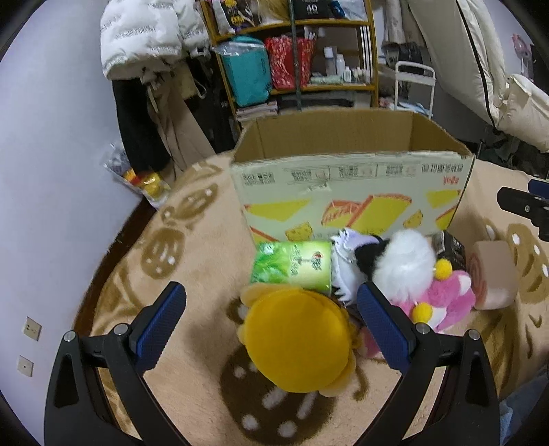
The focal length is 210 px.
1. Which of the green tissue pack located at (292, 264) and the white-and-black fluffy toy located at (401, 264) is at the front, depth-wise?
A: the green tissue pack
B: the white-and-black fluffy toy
B
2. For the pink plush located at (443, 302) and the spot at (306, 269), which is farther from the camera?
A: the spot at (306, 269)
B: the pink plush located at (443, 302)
A
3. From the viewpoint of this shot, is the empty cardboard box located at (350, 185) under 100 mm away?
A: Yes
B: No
B
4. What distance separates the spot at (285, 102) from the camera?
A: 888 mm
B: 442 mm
A
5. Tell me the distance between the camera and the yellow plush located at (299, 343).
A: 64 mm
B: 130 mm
B
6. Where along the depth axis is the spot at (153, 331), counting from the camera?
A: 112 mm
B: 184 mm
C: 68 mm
C
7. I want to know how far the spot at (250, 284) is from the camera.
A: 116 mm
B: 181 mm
B
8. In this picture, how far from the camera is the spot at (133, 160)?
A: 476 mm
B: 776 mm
B
